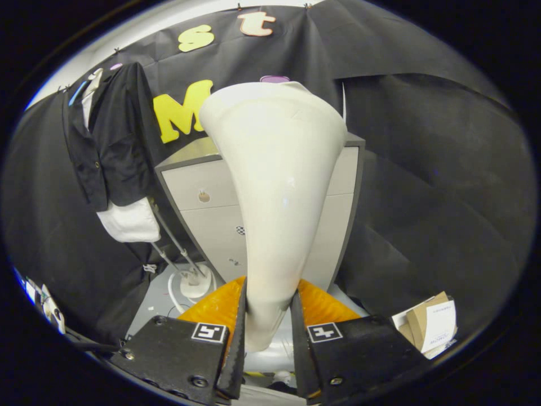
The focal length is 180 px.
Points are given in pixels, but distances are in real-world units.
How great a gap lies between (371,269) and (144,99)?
1.293 meters

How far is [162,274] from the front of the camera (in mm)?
1230

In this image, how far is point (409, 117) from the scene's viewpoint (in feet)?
1.258

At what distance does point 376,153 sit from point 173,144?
930mm

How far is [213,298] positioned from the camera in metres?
0.100

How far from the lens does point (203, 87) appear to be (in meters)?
0.629

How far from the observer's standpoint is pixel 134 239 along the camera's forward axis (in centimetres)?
53.5

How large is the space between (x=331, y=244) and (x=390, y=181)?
375 millimetres

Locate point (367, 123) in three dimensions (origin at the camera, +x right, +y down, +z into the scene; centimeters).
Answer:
(41.1, -39.0, 61.6)

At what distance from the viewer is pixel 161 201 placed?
2.391 feet

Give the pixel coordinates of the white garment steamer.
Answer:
[275,186]

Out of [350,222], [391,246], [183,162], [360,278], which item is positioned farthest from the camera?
[360,278]

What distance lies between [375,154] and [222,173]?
0.627m

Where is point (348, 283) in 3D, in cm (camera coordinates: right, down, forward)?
(51.9, 61.1, 101.5)

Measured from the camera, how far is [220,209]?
1.537ft

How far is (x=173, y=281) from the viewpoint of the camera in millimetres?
1090

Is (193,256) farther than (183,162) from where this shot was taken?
Yes

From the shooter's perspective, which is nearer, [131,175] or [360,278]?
[131,175]
